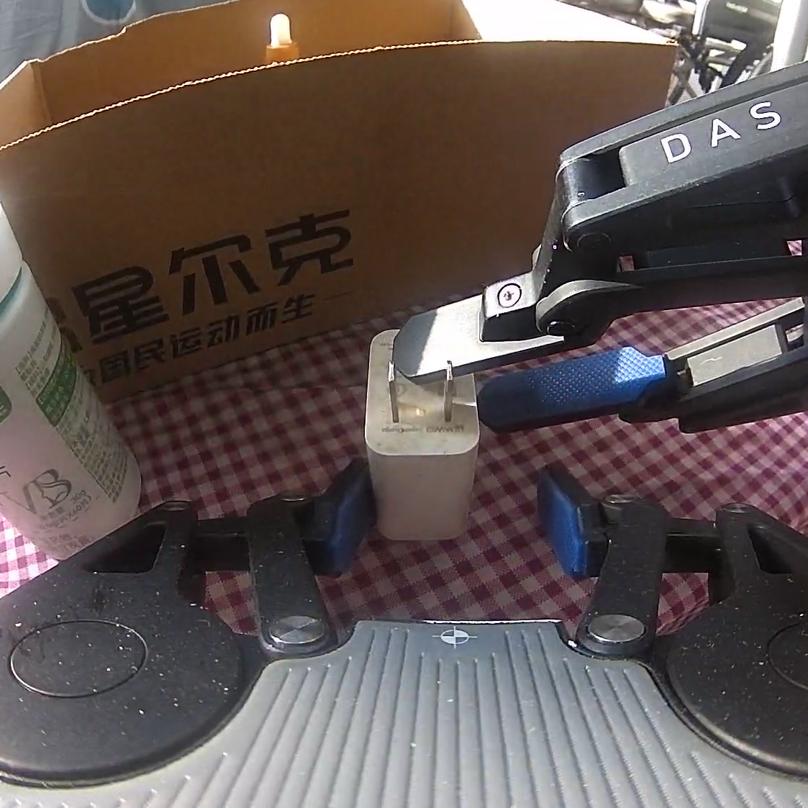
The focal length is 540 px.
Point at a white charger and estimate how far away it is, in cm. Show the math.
Location: (421, 429)
Edges: (365, 435), (478, 435)
Size in pixels = 478 - 365 = 113 px
True size ≈ 2.5 cm
Distance from the camera = focal length × true size / size in pixels = 540 × 2.5 / 113 = 11.9 cm
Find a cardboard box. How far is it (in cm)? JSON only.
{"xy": [205, 205], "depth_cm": 14.6}
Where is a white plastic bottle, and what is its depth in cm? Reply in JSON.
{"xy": [25, 404], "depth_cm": 9.3}
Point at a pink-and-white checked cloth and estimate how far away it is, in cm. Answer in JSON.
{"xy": [269, 423], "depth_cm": 17.3}
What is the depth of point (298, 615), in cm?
6.4
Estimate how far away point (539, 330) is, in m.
0.11
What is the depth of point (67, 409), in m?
0.11
